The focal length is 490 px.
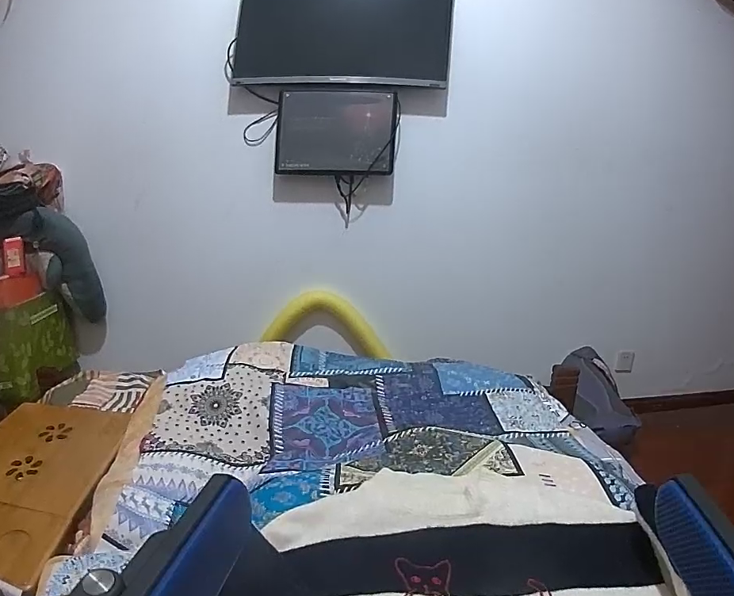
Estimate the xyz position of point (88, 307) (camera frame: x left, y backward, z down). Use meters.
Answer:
(1.055, -1.615, 0.013)

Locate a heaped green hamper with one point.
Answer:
[1,337]

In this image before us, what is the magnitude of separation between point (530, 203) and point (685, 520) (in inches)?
68.81

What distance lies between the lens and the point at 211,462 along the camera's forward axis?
730mm

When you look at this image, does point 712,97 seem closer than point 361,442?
No

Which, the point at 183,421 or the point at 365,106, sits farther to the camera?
the point at 365,106

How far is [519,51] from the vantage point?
1.568m

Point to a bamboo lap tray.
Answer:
[16, 495]

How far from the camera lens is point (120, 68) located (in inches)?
59.68

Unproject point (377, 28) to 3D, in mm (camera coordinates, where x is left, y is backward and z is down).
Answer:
(-1, -1475, -913)

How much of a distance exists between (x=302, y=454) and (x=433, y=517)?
0.308 m

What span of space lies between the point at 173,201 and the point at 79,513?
1.254 meters

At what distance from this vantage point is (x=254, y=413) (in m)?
0.840

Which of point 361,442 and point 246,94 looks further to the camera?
point 246,94

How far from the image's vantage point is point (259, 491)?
24.40 inches

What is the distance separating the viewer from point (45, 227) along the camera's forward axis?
1412 mm

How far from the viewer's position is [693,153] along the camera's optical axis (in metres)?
1.668

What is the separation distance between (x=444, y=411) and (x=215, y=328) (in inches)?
44.21

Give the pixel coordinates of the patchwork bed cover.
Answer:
(372,425)

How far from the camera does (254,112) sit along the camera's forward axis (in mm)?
1589
